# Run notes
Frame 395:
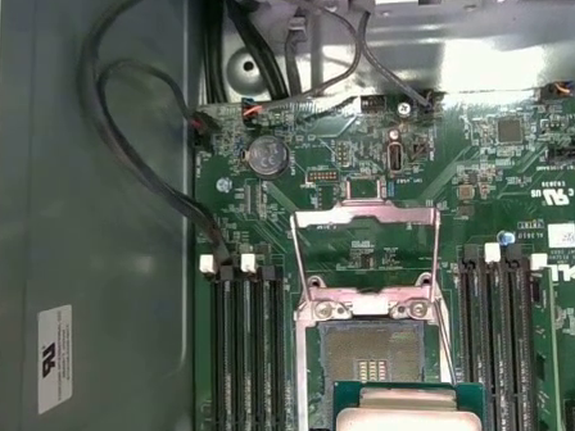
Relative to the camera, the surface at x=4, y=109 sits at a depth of 14.4 cm.
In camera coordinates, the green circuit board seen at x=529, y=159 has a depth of 24.1 cm.
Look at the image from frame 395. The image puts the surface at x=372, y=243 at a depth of 25.3 cm.
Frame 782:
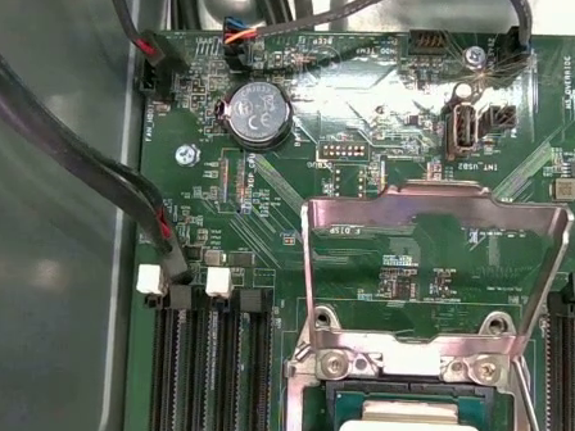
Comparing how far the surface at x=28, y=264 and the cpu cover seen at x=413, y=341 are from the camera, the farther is the cpu cover seen at x=413, y=341.
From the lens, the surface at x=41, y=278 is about 13.1 cm away.
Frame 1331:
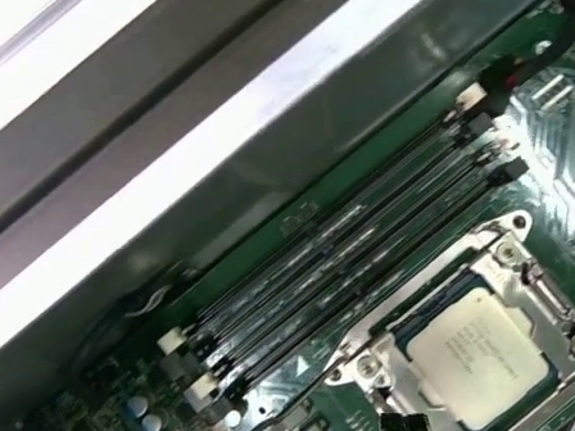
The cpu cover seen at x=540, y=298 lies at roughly 18.6 cm from the camera.
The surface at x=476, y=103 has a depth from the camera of 17.9 cm.
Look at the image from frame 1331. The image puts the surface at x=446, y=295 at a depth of 19.2 cm.
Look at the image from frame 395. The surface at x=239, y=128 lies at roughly 27.1 cm from the camera.
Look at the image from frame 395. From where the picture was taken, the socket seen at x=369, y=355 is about 24.8 cm away.
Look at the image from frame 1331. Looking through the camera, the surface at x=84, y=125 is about 5.7 cm away.
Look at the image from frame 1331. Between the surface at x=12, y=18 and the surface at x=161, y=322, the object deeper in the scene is the surface at x=12, y=18.
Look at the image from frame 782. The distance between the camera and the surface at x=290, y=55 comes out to 17.1 cm.
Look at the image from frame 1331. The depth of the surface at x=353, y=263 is 19.8 cm.
